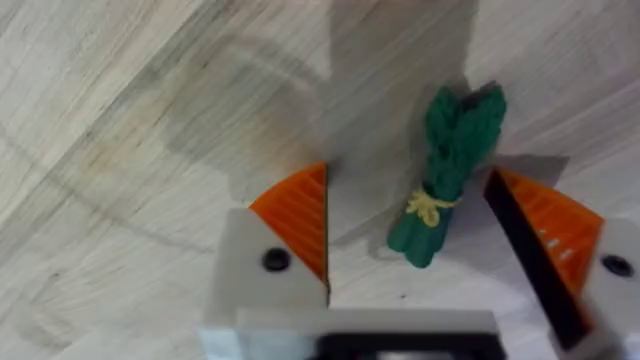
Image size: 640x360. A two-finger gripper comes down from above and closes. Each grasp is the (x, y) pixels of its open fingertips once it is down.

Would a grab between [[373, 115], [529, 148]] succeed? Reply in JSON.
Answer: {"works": true}

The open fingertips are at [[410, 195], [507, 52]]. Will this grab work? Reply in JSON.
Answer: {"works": false, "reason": "finger_hits_object"}

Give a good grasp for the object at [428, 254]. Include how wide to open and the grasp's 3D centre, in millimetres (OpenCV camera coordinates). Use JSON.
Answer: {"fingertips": [[392, 168], [478, 179]], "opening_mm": 40, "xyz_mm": [54, -4, 165]}

